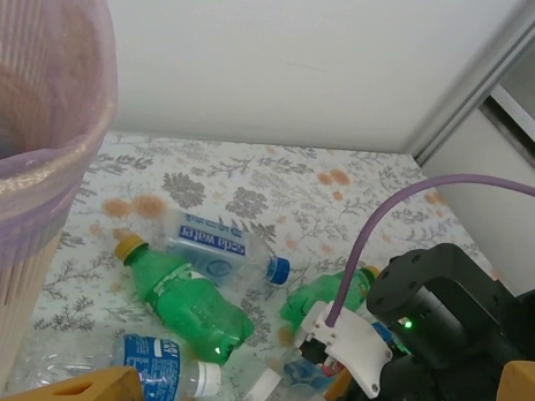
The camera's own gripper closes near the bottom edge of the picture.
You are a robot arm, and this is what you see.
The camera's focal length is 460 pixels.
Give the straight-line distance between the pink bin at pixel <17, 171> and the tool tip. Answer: 12.1cm
